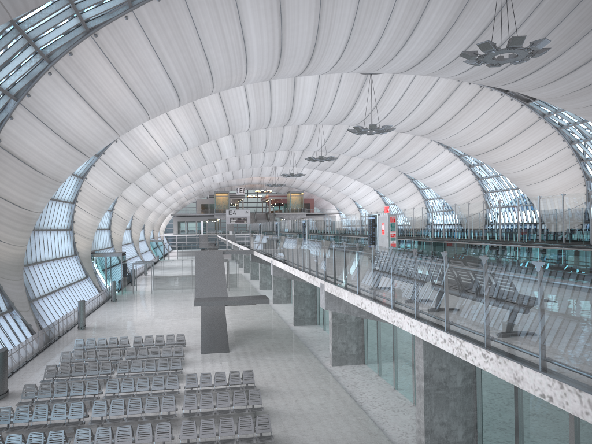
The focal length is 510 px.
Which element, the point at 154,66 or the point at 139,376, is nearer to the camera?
the point at 139,376

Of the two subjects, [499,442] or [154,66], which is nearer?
[499,442]

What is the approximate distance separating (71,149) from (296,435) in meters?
19.8

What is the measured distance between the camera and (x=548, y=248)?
11.8m

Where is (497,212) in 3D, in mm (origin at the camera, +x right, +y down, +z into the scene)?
(6497, -308, 16533)

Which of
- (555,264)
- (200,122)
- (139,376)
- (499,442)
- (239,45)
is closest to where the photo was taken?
(555,264)

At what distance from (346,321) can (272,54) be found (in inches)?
604

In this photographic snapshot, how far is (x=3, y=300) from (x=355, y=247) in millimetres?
23394

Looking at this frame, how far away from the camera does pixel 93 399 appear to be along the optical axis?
1813 cm

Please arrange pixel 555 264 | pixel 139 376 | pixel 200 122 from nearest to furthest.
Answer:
pixel 555 264
pixel 139 376
pixel 200 122

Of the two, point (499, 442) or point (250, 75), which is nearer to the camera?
point (499, 442)

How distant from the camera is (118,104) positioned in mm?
27023

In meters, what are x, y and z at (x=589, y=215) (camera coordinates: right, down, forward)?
(7.22, -0.16, 12.62)

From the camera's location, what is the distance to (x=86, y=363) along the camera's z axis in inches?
902

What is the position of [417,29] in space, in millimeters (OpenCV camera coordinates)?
(6838, -10886, 28946)

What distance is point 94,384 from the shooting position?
1874 cm

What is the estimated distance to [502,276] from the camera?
217 inches

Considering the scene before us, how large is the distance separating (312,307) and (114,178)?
22111mm

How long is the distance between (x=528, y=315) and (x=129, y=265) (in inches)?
1938

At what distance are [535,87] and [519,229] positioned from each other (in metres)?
24.8

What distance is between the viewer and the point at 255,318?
118 ft

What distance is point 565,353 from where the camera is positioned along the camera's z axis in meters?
4.56

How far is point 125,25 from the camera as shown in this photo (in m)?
23.3
